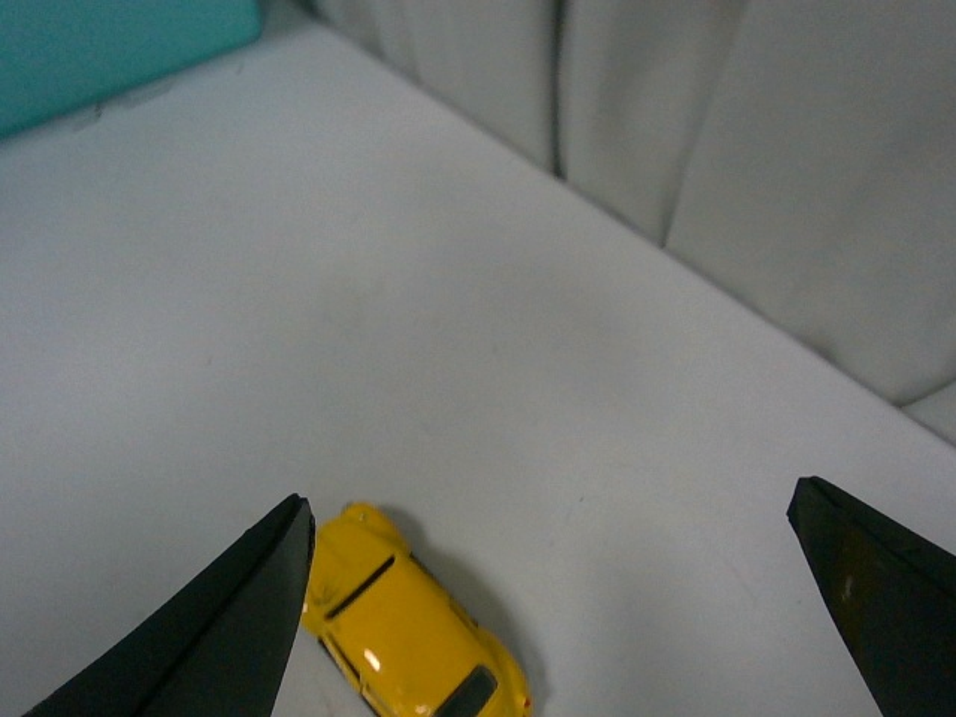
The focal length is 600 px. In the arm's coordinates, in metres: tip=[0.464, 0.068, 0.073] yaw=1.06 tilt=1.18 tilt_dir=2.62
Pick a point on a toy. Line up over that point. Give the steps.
Toy: pixel (411, 628)
Spot straight below the gripper: (488, 652)
Gap right in the picture ≈ -0.025 m
Gap up in the picture ≈ 0.006 m
Picture right, in the arm's axes = (cos(yaw), sin(yaw)) = (cos(1.06), sin(1.06)) = (0.489, 0.872)
Picture up, in the arm's axes = (-sin(yaw), cos(yaw)) = (-0.872, 0.489)
Move = gap right * picture right + gap up * picture up = -0.025 * (0.489, 0.872) + 0.006 * (-0.872, 0.489) = (-0.017, -0.019) m
Target = tip + move = (0.464, 0.068) + (-0.017, -0.019) = (0.447, 0.049) m
Distance to move = sqrt((-0.017)^2 + (-0.019)^2) = 0.025 m
Lined up before moving (within 0.02 m)? 0.025 >= 0.02, so no
